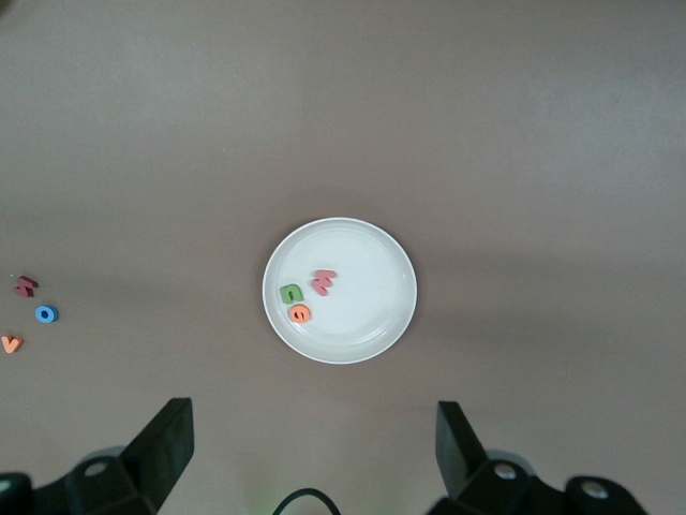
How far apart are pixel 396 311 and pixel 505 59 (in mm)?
335

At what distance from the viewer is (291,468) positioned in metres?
0.63

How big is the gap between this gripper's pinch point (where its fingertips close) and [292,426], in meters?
0.49

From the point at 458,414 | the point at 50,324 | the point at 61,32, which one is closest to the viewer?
the point at 458,414

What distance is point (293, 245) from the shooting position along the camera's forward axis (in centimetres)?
53.1

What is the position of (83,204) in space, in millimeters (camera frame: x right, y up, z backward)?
(-341, 71, -534)

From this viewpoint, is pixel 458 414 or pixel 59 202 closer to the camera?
pixel 458 414

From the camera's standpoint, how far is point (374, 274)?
547mm

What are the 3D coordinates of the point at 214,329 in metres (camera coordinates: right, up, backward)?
(-0.182, -0.098, -0.575)

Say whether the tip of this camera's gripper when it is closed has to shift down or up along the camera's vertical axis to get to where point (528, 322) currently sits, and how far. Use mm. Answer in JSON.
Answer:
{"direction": "down", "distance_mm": 27}

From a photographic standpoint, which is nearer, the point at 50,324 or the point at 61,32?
the point at 61,32

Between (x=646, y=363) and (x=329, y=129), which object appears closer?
(x=329, y=129)

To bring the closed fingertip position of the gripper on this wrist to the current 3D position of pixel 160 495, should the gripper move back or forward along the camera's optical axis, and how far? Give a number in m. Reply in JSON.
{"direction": "back", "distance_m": 0.040}

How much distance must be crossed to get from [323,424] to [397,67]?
1.624ft

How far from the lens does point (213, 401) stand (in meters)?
0.60

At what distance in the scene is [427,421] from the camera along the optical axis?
0.61m

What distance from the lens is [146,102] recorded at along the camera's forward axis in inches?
19.76

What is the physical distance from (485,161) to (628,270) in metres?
0.25

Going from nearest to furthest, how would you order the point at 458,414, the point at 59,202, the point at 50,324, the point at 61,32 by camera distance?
the point at 458,414, the point at 61,32, the point at 59,202, the point at 50,324

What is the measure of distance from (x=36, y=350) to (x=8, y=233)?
0.17 m

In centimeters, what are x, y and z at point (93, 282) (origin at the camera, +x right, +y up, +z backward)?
(-34.3, -3.2, -56.0)

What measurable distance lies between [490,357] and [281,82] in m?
0.46

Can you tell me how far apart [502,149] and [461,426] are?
0.45 m

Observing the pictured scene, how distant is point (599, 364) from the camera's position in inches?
22.79

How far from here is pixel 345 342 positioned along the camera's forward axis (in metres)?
0.57

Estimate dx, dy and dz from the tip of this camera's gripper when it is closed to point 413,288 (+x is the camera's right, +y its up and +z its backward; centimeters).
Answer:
(9.7, 2.3, -36.8)

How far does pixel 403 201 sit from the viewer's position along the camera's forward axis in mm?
527
